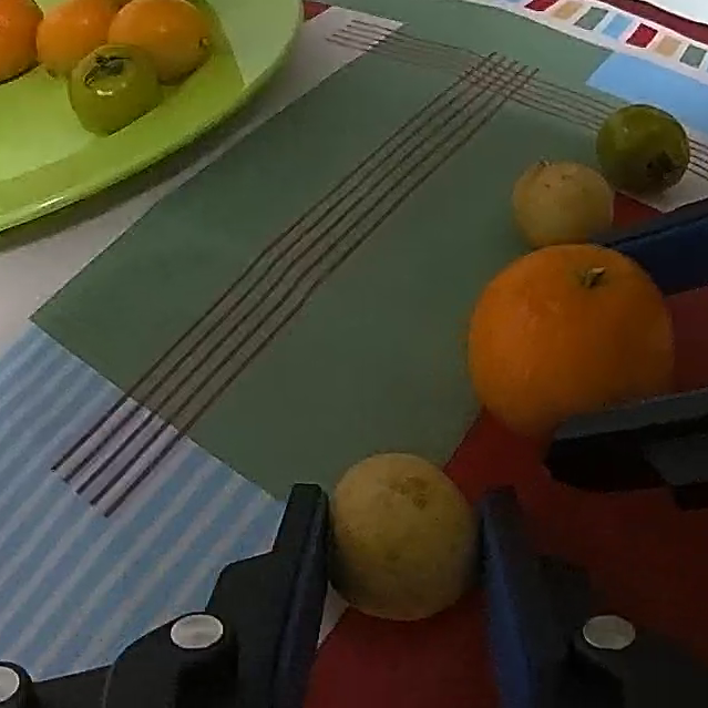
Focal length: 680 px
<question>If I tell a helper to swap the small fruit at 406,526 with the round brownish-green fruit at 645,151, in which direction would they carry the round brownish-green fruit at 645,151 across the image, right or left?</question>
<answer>left</answer>
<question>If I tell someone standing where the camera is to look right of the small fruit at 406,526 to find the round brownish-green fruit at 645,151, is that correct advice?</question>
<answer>yes</answer>
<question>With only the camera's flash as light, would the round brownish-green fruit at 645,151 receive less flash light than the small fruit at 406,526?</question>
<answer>yes</answer>
